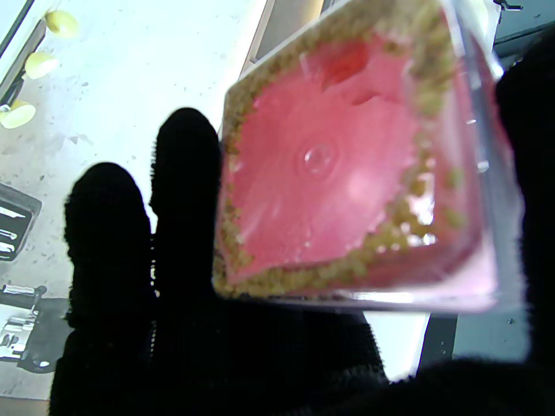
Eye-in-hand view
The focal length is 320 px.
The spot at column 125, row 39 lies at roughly 519 millimetres from the camera.
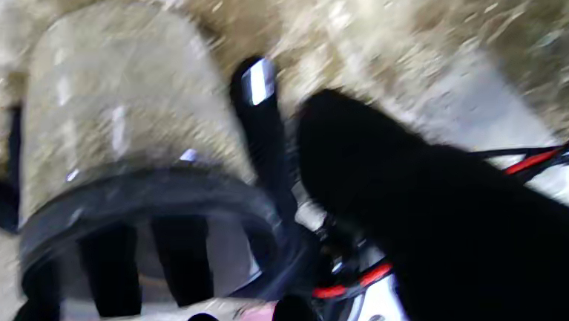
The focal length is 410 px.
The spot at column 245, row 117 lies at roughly 156 millimetres from the camera.
